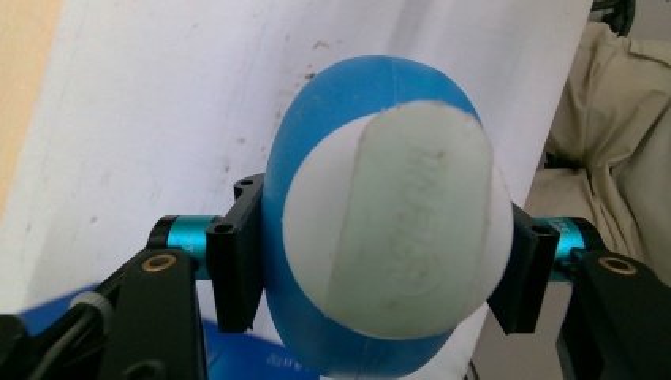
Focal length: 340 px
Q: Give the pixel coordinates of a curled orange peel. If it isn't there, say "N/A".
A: N/A
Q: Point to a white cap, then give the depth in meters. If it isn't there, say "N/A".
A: (386, 230), 0.063m
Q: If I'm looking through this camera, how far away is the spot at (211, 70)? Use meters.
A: 0.339m
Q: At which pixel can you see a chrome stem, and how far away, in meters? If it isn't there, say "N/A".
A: N/A
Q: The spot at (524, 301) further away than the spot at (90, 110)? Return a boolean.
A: False
